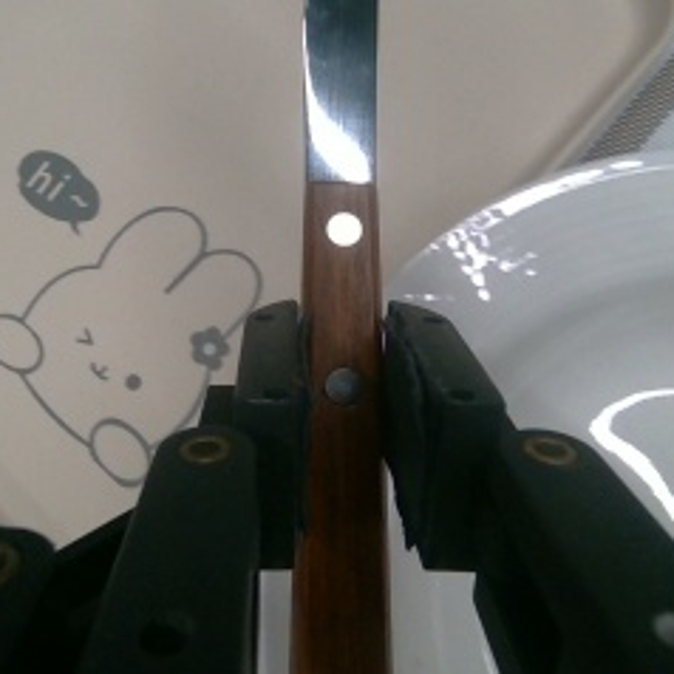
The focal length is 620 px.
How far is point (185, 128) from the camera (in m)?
0.19
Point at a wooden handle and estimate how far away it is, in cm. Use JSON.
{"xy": [341, 610], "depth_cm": 8.8}
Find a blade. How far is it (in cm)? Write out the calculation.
Pixel: (346, 157)
Endpoints: (307, 92), (375, 92)
Size in the image = 375 − 307 = 68 px
Real size ≈ 1.1 cm
Depth = focal length × real size ÷ size in the image = 620 × 1.1 ÷ 68 = 10.0 cm
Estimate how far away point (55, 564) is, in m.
0.06
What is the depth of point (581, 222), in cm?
14.7
